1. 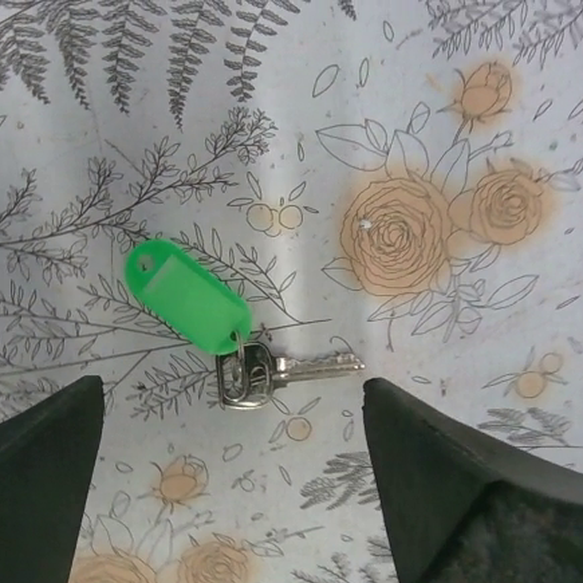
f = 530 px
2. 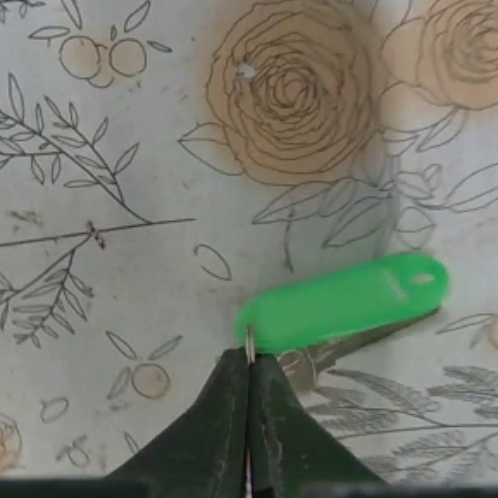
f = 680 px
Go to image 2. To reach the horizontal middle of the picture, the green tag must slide left.
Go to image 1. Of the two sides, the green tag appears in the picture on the left.
